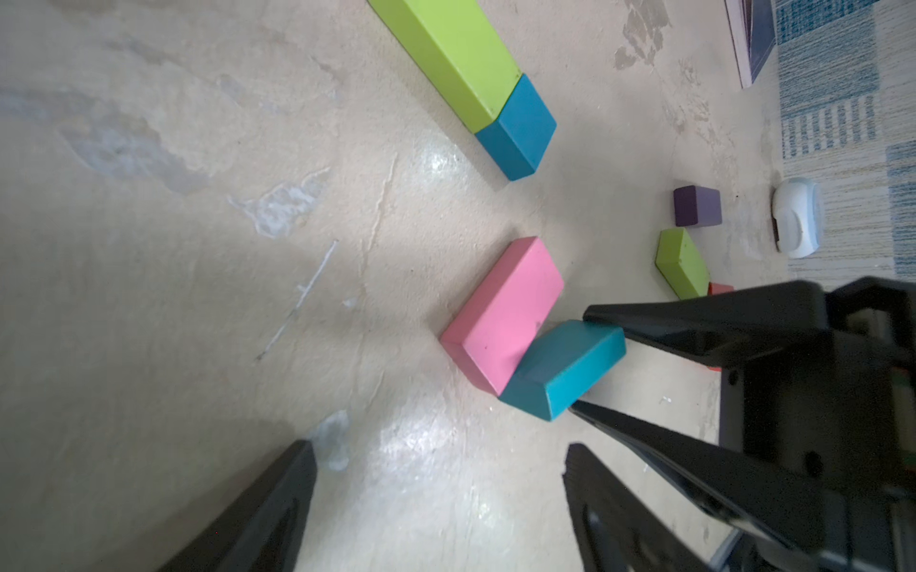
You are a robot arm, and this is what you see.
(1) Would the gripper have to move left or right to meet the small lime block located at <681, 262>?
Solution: right
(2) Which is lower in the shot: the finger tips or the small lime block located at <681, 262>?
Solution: the finger tips
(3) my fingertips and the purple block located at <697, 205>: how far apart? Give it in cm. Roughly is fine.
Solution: ~27 cm
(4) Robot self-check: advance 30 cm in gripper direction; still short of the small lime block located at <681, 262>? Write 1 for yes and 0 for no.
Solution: 0
